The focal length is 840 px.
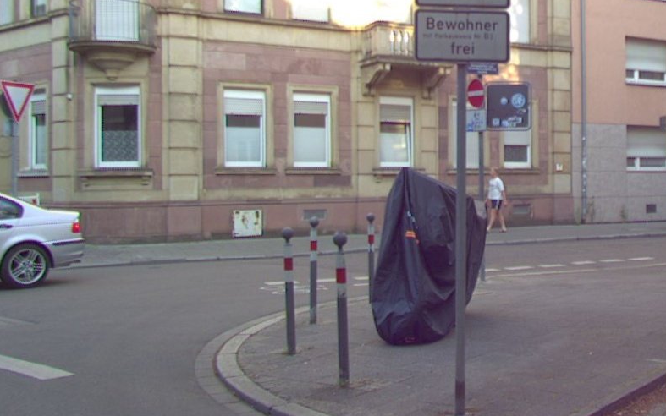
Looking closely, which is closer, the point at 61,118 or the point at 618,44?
the point at 61,118

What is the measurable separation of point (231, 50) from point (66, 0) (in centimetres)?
367

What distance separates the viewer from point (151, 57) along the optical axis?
65.6 feet

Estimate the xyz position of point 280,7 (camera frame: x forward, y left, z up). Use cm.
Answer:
(2102, 123, 478)

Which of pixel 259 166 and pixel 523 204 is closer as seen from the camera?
pixel 259 166

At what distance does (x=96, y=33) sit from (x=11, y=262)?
8870 millimetres

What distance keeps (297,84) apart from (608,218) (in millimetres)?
10360

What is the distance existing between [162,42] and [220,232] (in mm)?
4374

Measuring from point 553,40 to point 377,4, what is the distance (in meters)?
17.4

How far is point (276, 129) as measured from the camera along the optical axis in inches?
830

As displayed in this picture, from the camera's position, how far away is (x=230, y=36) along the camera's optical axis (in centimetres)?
2062

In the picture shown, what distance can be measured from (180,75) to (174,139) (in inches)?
55.1

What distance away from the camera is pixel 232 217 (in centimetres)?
2059

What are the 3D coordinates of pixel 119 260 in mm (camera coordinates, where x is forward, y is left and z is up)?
(18059, 4120, -996)

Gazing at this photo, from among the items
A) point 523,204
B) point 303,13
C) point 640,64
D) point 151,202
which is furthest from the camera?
point 640,64

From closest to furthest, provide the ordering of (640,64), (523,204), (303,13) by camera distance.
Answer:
(303,13) → (523,204) → (640,64)

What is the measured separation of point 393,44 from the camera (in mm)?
22023

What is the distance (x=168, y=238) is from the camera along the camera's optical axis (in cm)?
2004

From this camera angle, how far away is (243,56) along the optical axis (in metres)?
20.7

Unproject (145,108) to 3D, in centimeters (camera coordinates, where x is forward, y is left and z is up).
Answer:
(2001, 407, 220)

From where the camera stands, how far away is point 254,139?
69.4 feet

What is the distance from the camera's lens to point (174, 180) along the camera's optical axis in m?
20.1

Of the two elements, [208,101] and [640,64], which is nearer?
[208,101]
